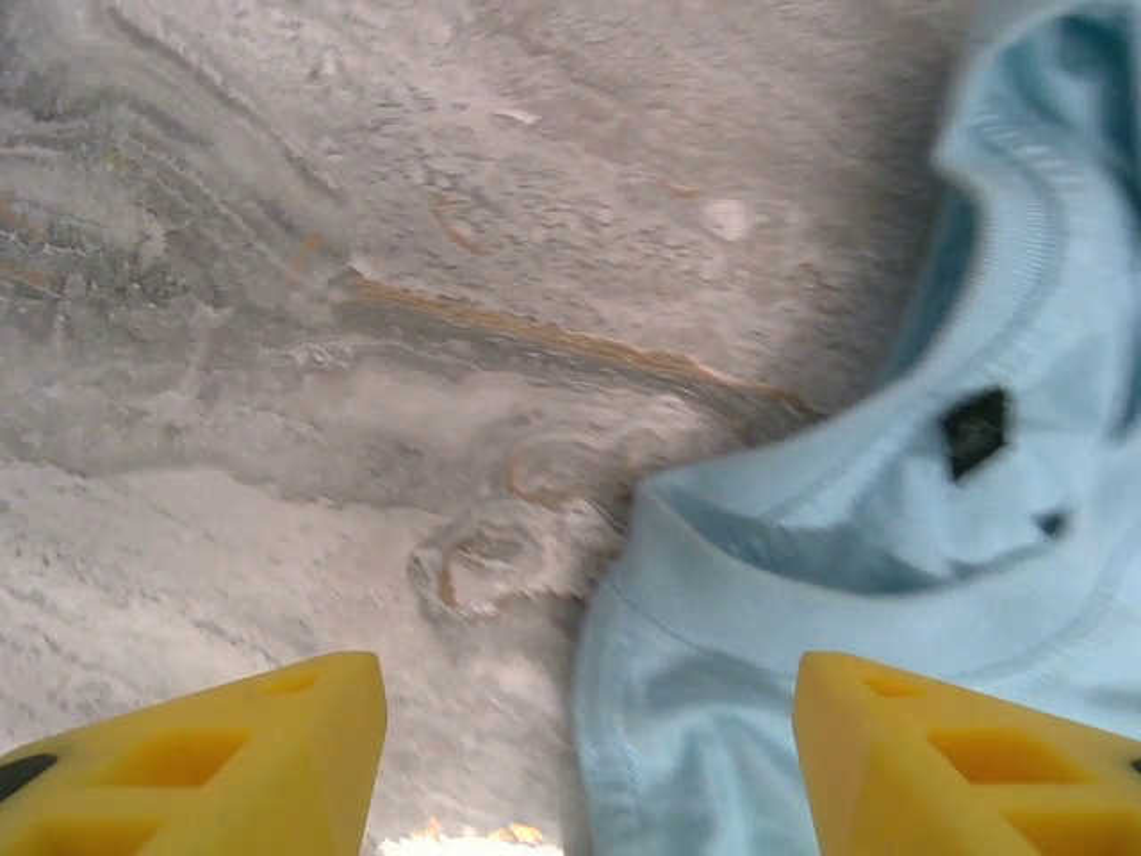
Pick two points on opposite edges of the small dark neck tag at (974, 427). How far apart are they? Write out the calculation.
Real span: about 1.2 cm
Endpoints: (959, 405), (992, 454)
Span in pixels = sqrt((992 - 959)^2 + (454 - 405)^2) = 59 px
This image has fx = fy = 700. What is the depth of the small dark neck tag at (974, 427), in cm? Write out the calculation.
Depth = focal length * real span / span in pixels = 700 * 1.2 / 59 = 14.2 cm
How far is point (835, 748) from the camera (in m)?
0.081
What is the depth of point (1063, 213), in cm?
14.7
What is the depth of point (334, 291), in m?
0.147
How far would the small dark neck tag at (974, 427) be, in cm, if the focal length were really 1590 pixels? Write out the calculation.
Depth = focal length * real span / span in pixels = 1590 * 1.2 / 59 = 32.3 cm
